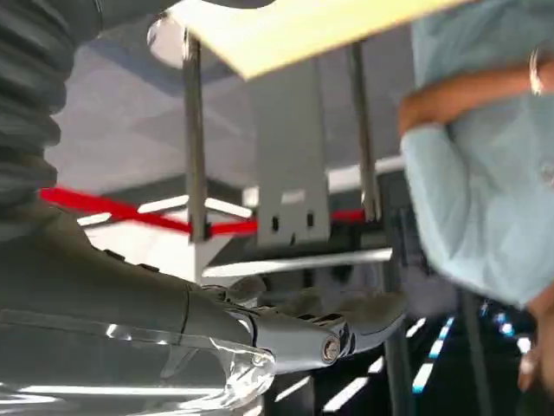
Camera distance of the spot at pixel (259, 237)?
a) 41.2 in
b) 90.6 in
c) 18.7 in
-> a
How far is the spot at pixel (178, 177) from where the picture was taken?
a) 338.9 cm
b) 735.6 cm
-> a
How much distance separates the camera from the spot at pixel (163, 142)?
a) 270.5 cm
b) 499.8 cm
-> a
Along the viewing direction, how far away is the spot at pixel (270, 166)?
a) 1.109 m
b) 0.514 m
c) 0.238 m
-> a
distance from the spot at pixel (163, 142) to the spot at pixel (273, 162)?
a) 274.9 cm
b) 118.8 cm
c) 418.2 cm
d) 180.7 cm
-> d
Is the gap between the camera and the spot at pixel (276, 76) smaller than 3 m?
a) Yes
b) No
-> a
